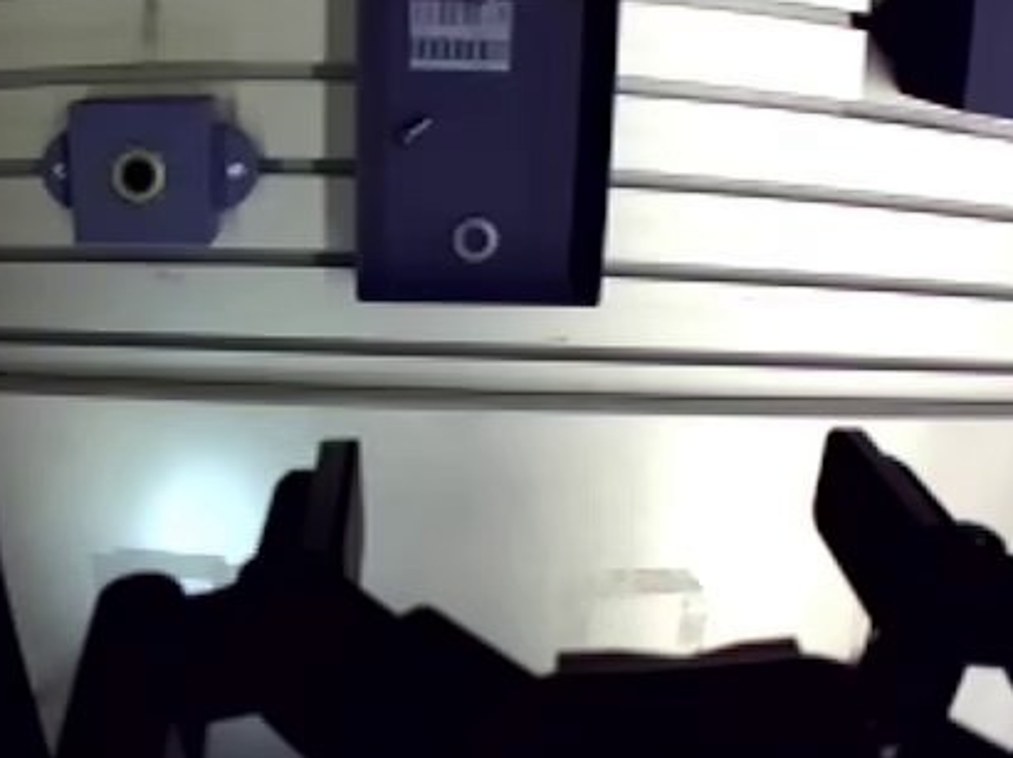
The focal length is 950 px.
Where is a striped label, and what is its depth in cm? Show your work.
Position in the image: (458, 28)
Endpoints: (411, 34), (512, 34)
Span in the image = 512 - 411 = 101 px
Real span ≈ 5.1 cm
Distance from the camera = focal length × real span / span in the image = 950 × 5.1 / 101 = 48.0 cm
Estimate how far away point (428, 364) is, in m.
0.529
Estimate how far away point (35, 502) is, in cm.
54.6
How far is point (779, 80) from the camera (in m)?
0.469
